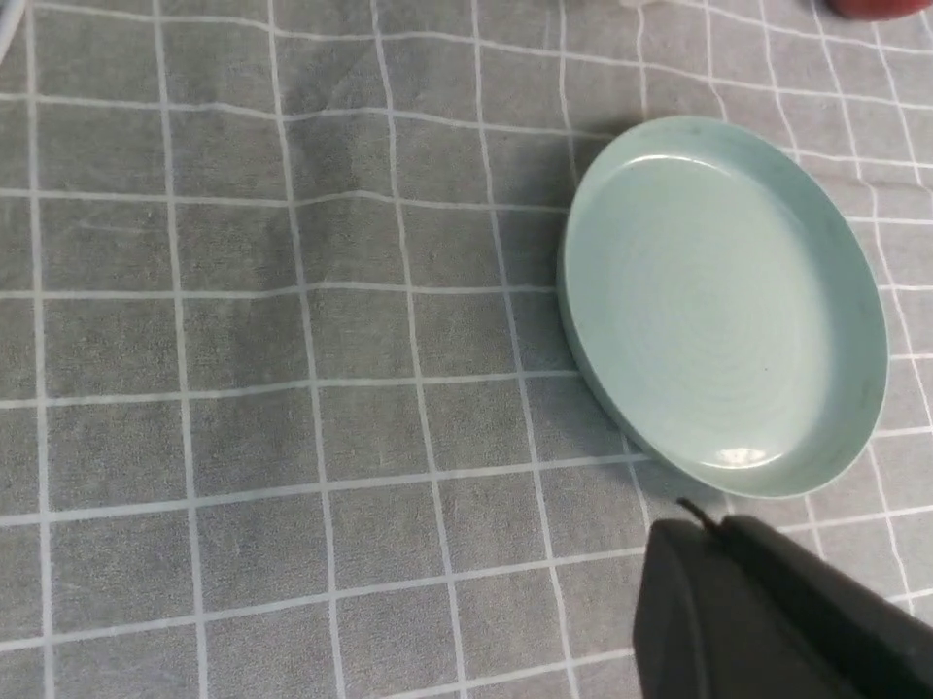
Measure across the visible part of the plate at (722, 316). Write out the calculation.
Physical size ≈ 17.7 cm
Edge pixels: (630, 129), (811, 490)
Size in pixels = √((811 − 630)² + (490 − 129)²) = 404 px
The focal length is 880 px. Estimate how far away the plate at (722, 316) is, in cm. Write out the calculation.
Distance from the camera = focal length × physical size / size in pixels = 880 × 17.7 / 404 = 38.6 cm
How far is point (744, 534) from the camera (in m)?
0.11
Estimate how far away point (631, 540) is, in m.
0.36
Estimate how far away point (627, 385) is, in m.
0.37
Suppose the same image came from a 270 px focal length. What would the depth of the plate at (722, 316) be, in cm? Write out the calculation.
Distance from the camera = focal length × physical size / size in pixels = 270 × 17.7 / 404 = 11.8 cm
